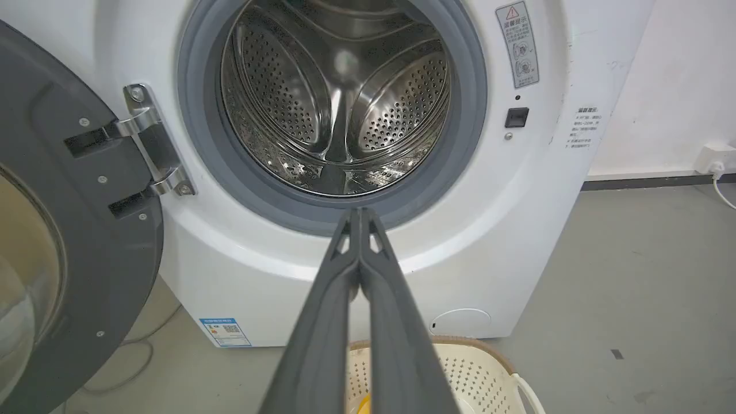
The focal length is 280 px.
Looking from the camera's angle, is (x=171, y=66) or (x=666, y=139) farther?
(x=666, y=139)

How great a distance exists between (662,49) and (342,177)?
3.169ft

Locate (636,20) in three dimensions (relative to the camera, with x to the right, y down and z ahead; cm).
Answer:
(25.0, -16.6, 24.0)

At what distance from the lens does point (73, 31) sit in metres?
0.24

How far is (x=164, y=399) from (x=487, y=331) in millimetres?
658

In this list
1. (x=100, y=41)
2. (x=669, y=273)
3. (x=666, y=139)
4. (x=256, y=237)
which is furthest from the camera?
(x=666, y=139)

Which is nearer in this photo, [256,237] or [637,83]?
[256,237]

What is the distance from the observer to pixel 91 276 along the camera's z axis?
298 mm

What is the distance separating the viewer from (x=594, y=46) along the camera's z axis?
0.25 metres

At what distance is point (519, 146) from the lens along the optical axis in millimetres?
336

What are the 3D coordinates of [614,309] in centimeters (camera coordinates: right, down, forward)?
(57.2, 25.0, 62.1)

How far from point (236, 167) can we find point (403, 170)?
0.791 ft

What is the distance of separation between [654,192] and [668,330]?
0.61 m

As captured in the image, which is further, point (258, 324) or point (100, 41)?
point (258, 324)

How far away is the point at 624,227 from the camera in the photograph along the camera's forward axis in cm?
82.3

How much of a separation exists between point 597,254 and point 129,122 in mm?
1025

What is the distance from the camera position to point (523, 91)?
0.30m

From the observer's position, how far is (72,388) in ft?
1.05

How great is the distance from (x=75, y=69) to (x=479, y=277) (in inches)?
22.18

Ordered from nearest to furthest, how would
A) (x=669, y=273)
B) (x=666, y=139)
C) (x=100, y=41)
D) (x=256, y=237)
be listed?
1. (x=100, y=41)
2. (x=256, y=237)
3. (x=669, y=273)
4. (x=666, y=139)

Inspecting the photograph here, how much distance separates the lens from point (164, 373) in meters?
0.58

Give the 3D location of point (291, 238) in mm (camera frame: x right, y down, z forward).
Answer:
(-112, 58, 427)

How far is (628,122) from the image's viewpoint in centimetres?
83.5
